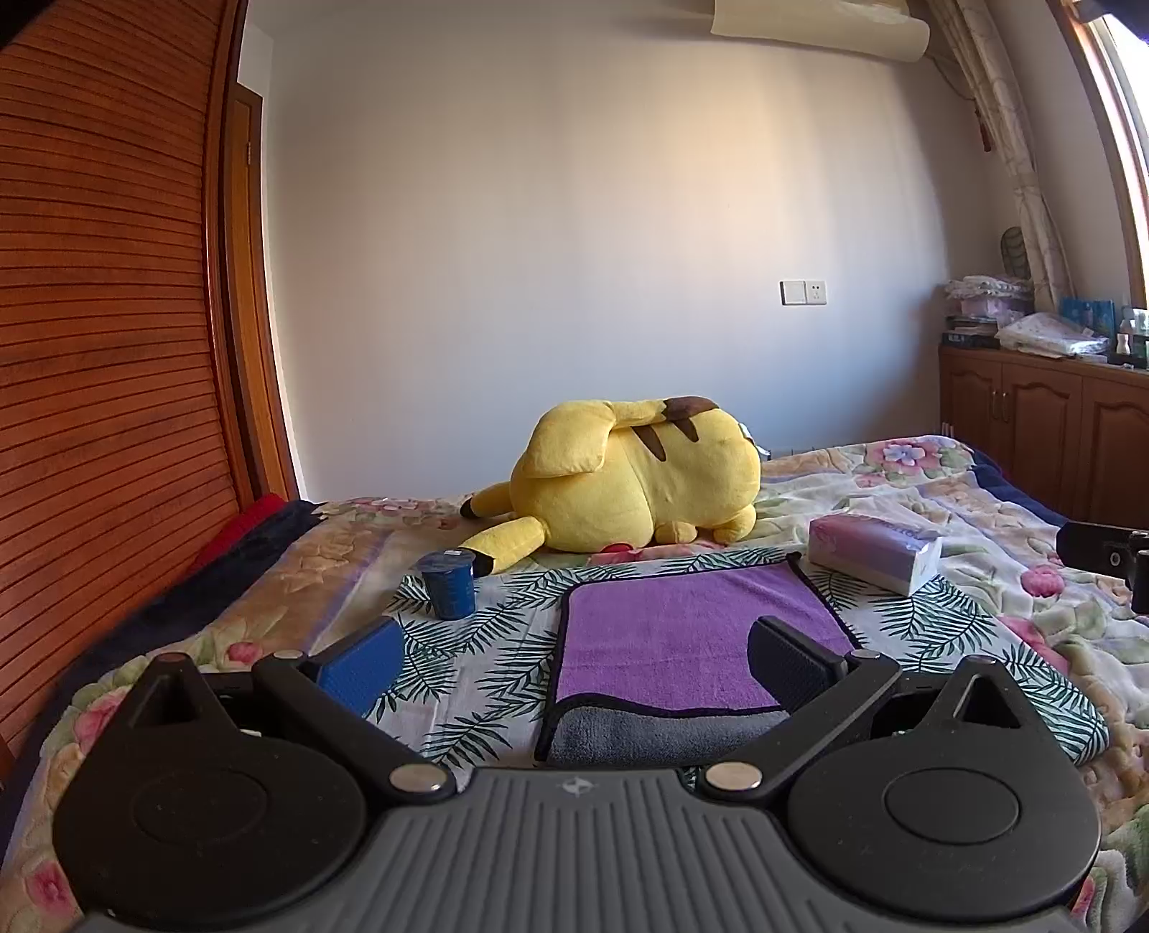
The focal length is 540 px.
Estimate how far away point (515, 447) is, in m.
1.821
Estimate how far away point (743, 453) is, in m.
0.768
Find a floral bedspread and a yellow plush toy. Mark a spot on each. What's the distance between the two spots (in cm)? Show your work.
Floral bedspread: pixel (341, 575), depth: about 70.6 cm
Yellow plush toy: pixel (604, 474), depth: about 75.8 cm
Difference across the image: about 40.2 cm
Depth difference = 75.8 - 70.6 = 5.2 cm
Total distance = sqrt(difference across the image^2 + depth difference^2) = sqrt(40.2^2 + 5.2^2) = 40.5 cm
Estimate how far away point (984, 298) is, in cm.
133.1
